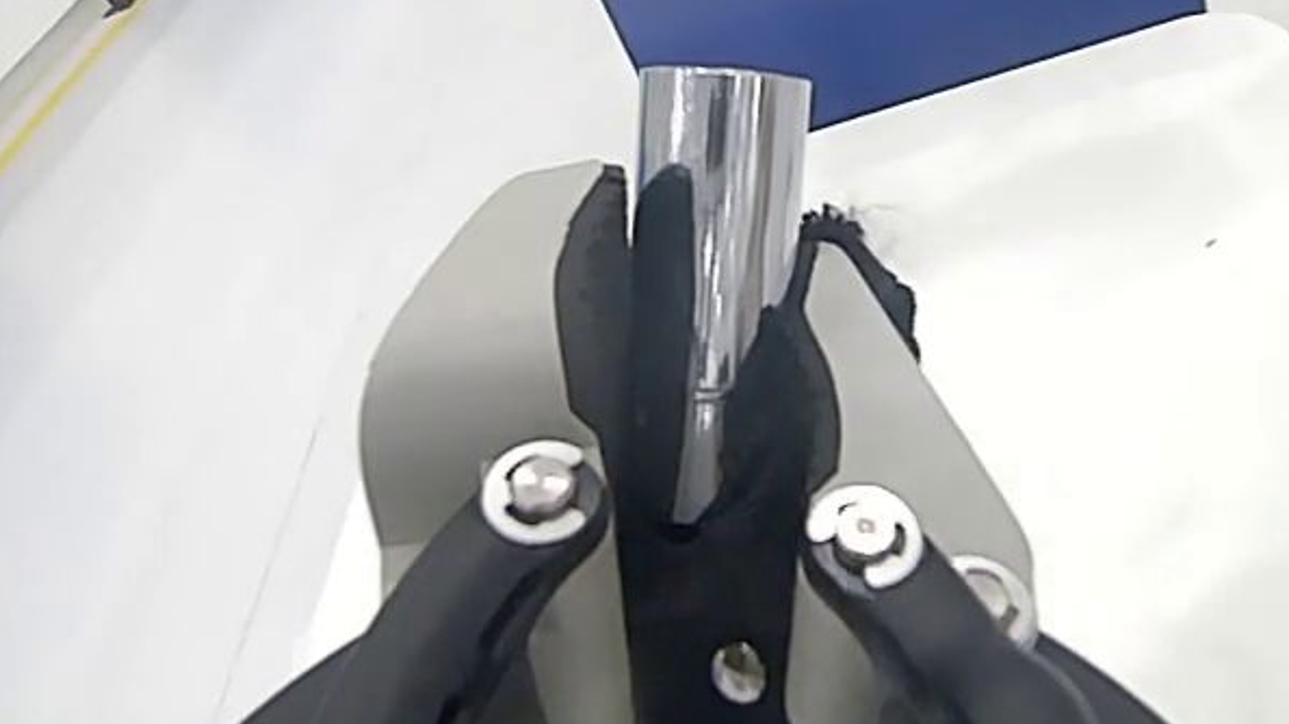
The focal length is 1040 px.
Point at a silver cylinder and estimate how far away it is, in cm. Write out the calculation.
Location: (735, 133)
Edge pixels: (693, 517), (727, 70)
Apparent size = √((727 - 693)² + (517 - 70)²) = 448 px
Real size ≈ 4.9 cm
Distance from the camera = focal length × real size / apparent size = 1040 × 4.9 / 448 = 11.4 cm
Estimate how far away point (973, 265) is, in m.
0.57
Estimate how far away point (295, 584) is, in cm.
144.2
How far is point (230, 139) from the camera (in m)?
2.70
